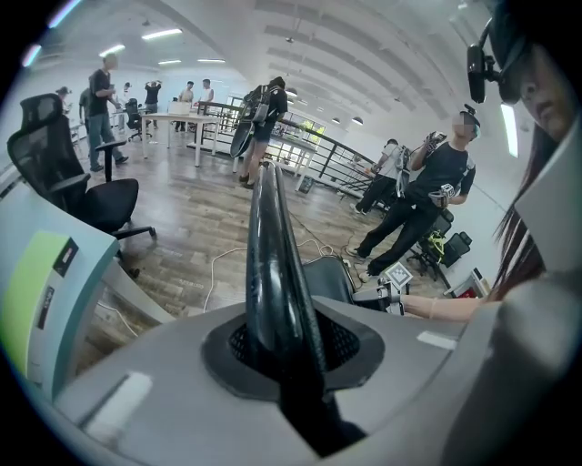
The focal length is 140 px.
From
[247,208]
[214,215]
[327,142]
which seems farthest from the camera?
[327,142]

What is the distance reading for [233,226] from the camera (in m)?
1.295

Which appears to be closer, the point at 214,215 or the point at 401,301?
the point at 401,301

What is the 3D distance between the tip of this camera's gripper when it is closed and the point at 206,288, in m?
0.964

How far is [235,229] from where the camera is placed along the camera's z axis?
49.86 inches

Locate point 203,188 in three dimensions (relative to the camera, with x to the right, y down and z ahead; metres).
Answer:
(-1.122, -0.518, 1.551)

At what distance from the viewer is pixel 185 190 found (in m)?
1.403

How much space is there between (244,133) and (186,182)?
999mm

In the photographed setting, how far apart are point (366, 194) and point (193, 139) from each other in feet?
15.030

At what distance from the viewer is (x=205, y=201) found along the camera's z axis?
1.397 metres

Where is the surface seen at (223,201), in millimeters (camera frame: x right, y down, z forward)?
(-794, -325, 1506)

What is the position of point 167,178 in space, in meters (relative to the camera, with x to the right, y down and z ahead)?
(-1.686, -0.692, 1.443)

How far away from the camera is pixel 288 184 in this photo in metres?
2.504

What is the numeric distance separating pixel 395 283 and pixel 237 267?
0.996 meters

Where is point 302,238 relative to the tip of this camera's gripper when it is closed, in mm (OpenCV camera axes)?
(125, 56, 1397)

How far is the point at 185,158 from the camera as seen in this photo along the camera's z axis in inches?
78.18

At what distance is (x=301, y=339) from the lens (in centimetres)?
6.5

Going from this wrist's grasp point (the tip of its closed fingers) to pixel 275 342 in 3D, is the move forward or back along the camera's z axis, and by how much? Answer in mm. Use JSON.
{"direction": "back", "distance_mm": 48}

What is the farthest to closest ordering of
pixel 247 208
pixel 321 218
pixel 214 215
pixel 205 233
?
pixel 321 218 → pixel 247 208 → pixel 214 215 → pixel 205 233

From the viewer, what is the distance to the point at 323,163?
9.867 feet

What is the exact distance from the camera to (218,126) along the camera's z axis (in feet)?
6.785

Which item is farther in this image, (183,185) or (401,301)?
(183,185)

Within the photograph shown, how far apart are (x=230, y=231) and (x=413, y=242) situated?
1783mm

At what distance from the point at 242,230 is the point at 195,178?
1.195 meters

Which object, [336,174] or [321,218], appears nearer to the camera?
[321,218]

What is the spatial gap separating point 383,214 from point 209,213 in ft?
13.180

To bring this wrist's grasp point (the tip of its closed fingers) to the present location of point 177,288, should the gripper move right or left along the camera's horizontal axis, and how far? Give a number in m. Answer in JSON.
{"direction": "left", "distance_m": 0.758}
